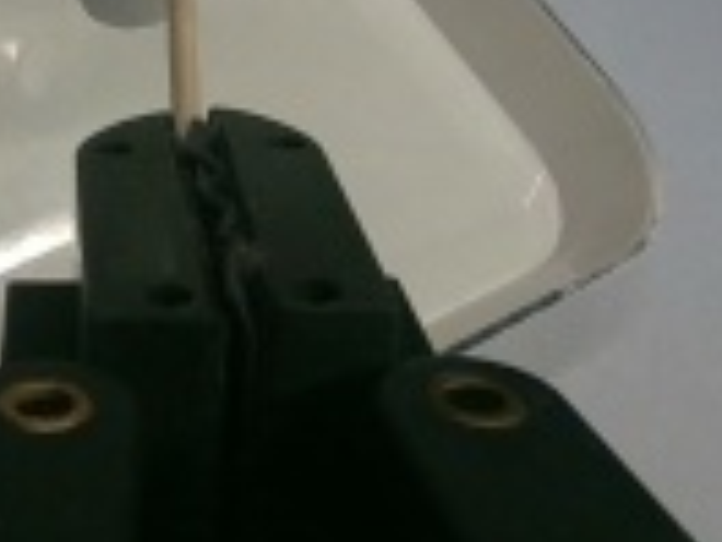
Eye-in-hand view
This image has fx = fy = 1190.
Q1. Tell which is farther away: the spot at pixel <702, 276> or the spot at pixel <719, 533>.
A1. the spot at pixel <702, 276>

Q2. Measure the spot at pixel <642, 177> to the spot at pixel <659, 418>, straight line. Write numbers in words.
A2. forty-two millimetres

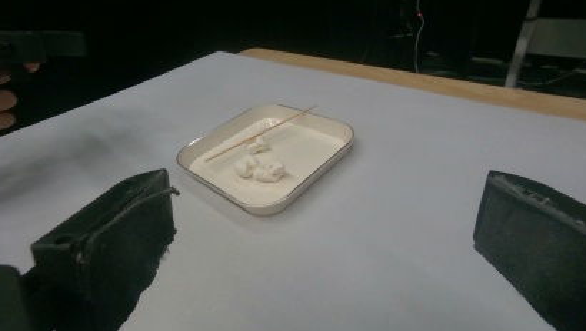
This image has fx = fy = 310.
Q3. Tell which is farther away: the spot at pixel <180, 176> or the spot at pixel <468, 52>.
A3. the spot at pixel <468, 52>

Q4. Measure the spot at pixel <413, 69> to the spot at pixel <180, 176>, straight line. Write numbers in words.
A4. one thousand seven hundred seventy-seven millimetres

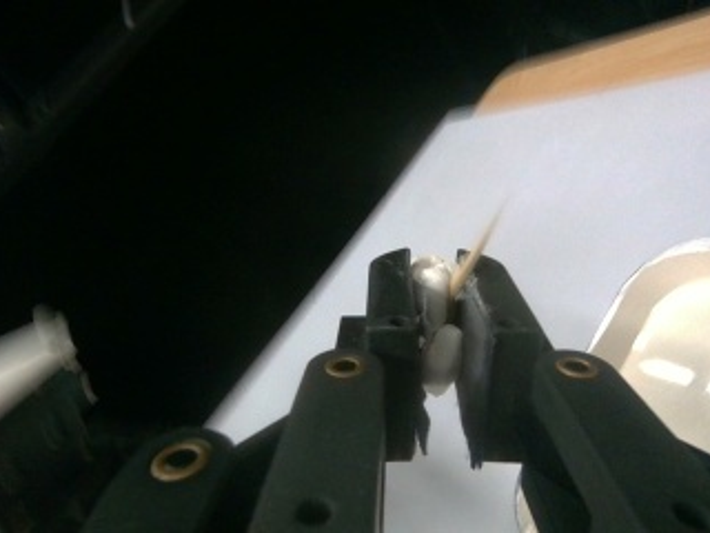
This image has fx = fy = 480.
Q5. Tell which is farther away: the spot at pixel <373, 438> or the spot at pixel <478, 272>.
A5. the spot at pixel <478, 272>

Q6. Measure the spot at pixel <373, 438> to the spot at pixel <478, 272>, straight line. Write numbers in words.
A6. sixty-one millimetres

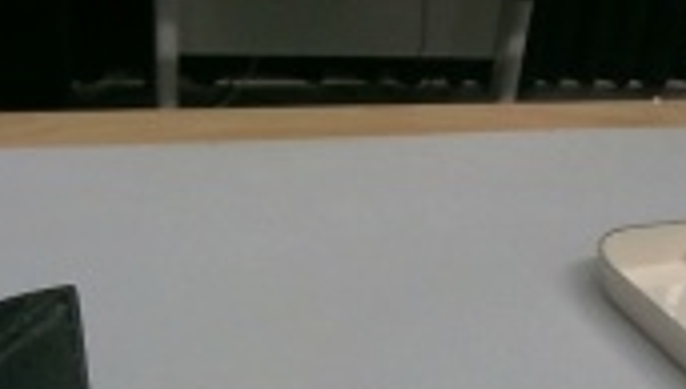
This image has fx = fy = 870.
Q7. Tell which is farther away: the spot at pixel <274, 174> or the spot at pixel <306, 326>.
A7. the spot at pixel <274, 174>

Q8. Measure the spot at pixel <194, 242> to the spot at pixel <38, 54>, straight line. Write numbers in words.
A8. one thousand four hundred fifty-two millimetres

